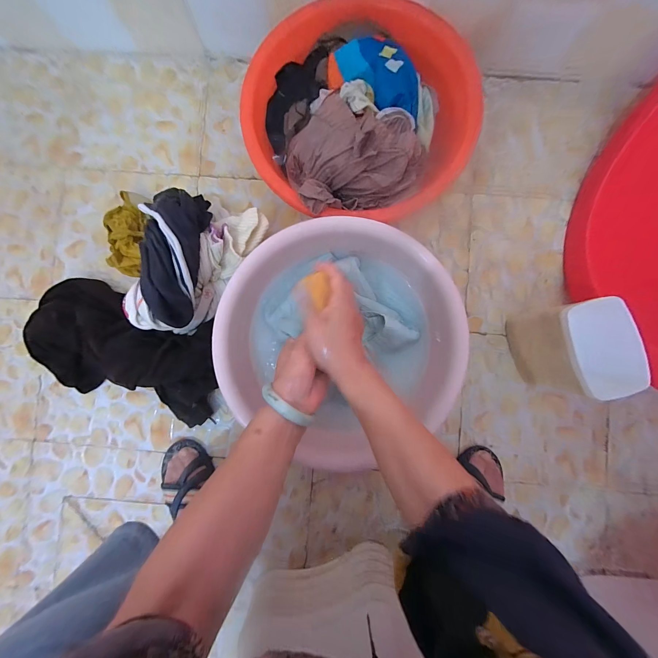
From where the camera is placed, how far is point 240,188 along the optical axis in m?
0.62

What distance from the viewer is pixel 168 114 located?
63.7 centimetres

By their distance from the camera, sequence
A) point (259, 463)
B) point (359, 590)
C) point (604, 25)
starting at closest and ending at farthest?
point (259, 463) → point (359, 590) → point (604, 25)

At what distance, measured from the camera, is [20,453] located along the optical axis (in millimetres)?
605

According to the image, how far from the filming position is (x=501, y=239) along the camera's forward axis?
60.4 centimetres

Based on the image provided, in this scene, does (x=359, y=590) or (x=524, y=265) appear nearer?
(x=359, y=590)

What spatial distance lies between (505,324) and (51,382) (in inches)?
37.65

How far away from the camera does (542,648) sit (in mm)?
178

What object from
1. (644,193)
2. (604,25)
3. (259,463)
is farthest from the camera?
(644,193)

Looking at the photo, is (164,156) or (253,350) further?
(164,156)

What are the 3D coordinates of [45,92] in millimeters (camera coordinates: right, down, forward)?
(-620, -517, 628)

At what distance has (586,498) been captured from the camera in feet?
1.86

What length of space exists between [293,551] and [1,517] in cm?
60.3

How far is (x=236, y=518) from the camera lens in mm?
282

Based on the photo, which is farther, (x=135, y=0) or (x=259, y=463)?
(x=135, y=0)

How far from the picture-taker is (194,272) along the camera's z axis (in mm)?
484

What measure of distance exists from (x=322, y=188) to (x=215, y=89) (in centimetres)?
42.3

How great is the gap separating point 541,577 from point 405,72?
0.67 meters

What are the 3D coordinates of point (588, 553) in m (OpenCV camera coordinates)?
(0.505, 0.437, 0.559)

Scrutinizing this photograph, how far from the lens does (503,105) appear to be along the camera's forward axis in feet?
1.97

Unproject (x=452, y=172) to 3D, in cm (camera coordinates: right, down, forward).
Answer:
(20.9, -26.3, 48.3)

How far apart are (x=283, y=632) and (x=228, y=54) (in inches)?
43.91

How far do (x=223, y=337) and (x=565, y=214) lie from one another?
0.72 meters
